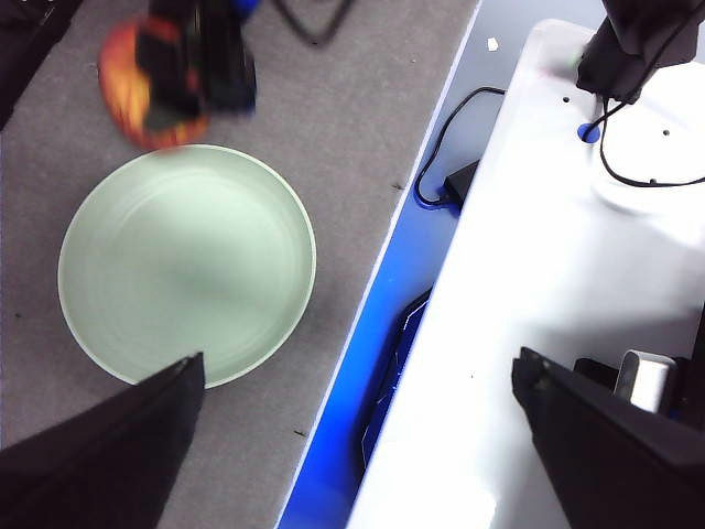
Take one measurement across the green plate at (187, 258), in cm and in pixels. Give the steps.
True size ≈ 19.9 cm
Edges: (60, 259), (314, 270)
Size in pixels = √((314 - 60)² + (270 - 259)²) = 254 px
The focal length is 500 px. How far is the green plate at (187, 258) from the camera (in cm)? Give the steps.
Depth = focal length · true size / size in pixels = 500 · 19.9 / 254 = 39.2 cm
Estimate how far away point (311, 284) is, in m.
0.401
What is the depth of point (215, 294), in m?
0.412
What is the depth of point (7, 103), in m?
0.447
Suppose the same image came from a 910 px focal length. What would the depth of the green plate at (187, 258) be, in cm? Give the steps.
Depth = focal length · true size / size in pixels = 910 · 19.9 / 254 = 71.3 cm
